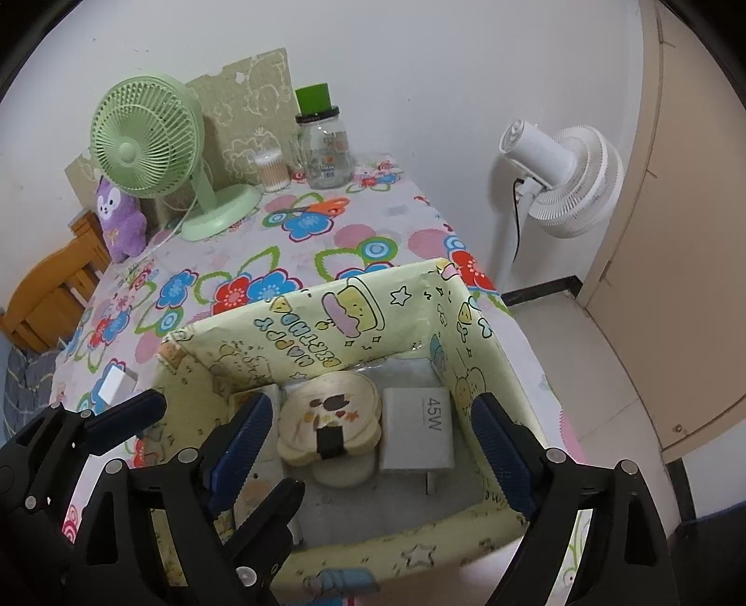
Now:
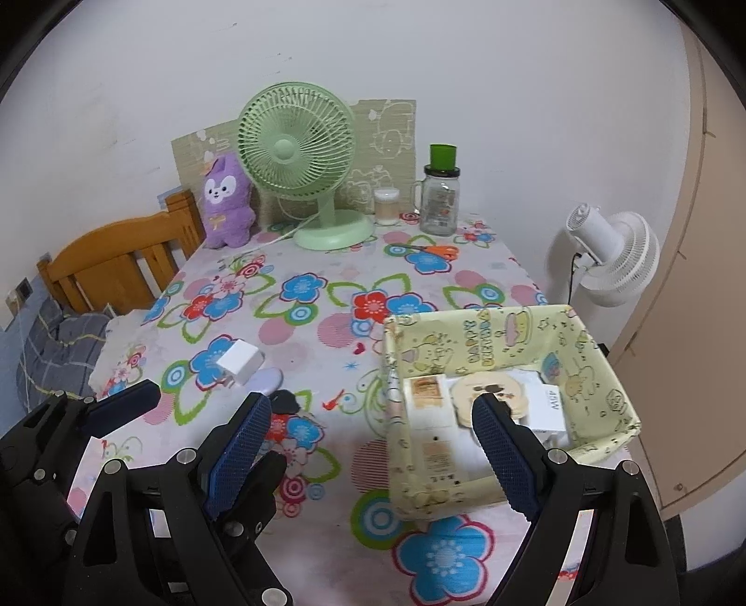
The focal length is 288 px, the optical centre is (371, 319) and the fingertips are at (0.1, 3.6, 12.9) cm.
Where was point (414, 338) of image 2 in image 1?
[207, 351]
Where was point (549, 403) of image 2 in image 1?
[425, 420]
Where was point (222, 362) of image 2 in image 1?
[101, 393]
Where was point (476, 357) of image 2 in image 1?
[307, 359]
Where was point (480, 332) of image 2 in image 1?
[289, 329]
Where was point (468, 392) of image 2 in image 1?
[302, 409]
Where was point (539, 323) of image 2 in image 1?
[389, 297]
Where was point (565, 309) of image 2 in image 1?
[438, 267]
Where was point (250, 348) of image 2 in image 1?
[119, 374]
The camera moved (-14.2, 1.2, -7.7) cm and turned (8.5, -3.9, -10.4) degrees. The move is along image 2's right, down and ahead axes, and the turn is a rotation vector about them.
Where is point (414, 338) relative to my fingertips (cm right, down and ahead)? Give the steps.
Same point in image 1: (207, 351)
Lens distortion: too large to triangulate
Depth by eye ≈ 25.3 cm
Right of the camera = (x - centre x) · depth / focal length = (414 - 371) · 25.3 / 288 = 3.8 cm
Down from the camera = (y - centre y) · depth / focal length = (338 - 319) · 25.3 / 288 = 1.7 cm
From the fingertips = (right, down, depth) - fingertips = (3.8, 1.7, 25.3) - (0.1, 3.6, 12.9) = (3.7, -1.9, 12.4) cm
Between the fingers? no
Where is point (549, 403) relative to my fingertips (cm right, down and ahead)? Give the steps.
Same point in image 1: (425, 420)
Lens distortion: too large to triangulate
Depth by eye ≈ 23.2 cm
Right of the camera ≈ 17.3 cm
Down from the camera ≈ 8.2 cm
From the fingertips = (right, down, depth) - fingertips = (17.3, 8.2, 23.2) - (0.1, 3.6, 12.9) = (17.2, 4.6, 10.3) cm
Between the fingers? no
